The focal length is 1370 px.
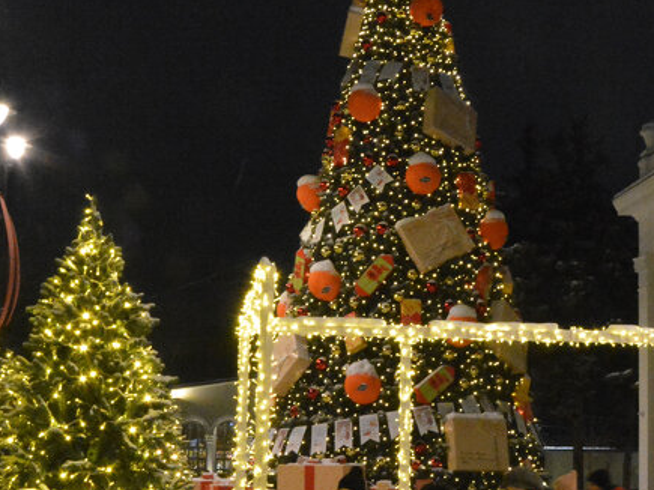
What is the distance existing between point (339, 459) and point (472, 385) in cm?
311

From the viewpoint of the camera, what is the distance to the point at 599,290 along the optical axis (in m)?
48.7

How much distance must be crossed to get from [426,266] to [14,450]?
1835 cm

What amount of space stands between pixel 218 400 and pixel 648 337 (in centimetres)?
3977

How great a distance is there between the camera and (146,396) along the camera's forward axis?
7.75 metres

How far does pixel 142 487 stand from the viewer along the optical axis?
7630 millimetres

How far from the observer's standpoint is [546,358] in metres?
45.0

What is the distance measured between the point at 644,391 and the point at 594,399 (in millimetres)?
11563

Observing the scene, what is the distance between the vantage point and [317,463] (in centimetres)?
2037

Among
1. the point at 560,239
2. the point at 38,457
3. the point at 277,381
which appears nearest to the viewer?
the point at 38,457

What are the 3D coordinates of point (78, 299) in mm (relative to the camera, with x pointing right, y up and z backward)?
(-1423, -319, -7915)

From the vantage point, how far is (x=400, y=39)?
26758 mm

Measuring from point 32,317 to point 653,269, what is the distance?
3118 cm

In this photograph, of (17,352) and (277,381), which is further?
(277,381)

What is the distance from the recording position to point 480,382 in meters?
26.0

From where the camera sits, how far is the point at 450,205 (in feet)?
85.6

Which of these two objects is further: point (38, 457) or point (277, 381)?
point (277, 381)

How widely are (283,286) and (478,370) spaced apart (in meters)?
6.74

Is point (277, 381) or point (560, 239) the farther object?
point (560, 239)

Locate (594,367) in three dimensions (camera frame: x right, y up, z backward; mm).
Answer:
(8819, -4040, -44981)

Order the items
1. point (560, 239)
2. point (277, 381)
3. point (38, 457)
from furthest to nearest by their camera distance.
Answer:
point (560, 239)
point (277, 381)
point (38, 457)

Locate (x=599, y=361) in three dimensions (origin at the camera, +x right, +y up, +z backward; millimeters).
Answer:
(9141, -3917, -45868)

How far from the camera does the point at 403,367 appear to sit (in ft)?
49.4
